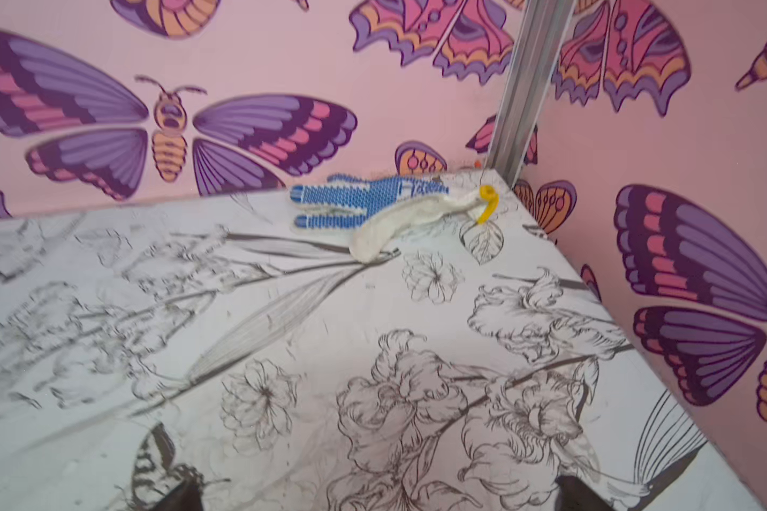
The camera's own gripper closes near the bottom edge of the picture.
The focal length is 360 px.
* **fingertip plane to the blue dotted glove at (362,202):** 12.6 inches.
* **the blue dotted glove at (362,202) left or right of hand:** Left.
